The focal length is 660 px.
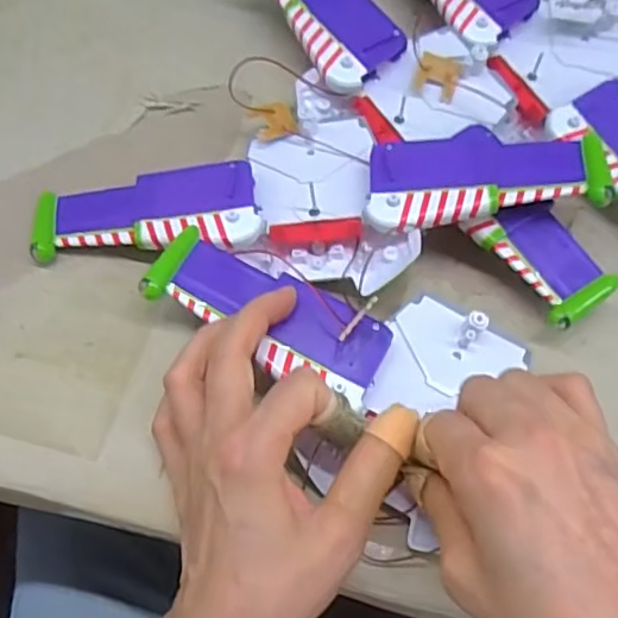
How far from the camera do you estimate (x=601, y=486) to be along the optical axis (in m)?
0.225

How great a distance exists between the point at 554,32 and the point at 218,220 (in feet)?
0.789

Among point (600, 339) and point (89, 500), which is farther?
point (600, 339)

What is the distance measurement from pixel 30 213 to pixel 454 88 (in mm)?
250

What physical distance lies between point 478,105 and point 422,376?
0.556ft

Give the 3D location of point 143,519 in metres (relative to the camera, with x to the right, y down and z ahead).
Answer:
(-0.079, 0.100, 0.316)

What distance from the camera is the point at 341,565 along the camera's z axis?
25.2 centimetres

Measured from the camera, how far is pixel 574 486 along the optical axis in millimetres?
221

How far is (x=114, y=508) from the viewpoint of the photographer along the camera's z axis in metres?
0.313

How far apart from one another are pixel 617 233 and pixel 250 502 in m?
0.269

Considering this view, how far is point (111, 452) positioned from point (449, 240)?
0.213 m

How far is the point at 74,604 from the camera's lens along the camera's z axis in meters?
0.460

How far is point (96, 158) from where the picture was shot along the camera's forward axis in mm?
386

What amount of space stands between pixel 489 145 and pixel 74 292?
0.768 feet

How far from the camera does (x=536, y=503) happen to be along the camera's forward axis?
8.51 inches

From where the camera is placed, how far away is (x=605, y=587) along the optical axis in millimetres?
207

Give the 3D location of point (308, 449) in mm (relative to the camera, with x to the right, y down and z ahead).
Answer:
(0, 66, 309)

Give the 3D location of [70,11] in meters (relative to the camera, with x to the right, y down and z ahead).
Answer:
(-0.156, -0.195, 0.441)

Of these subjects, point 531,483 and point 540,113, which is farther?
point 540,113

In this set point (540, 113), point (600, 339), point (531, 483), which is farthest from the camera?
point (540, 113)

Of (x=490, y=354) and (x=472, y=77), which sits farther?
(x=472, y=77)

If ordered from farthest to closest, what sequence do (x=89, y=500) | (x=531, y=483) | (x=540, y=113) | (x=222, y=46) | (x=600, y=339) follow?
(x=222, y=46), (x=540, y=113), (x=600, y=339), (x=89, y=500), (x=531, y=483)

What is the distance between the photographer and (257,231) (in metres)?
0.347
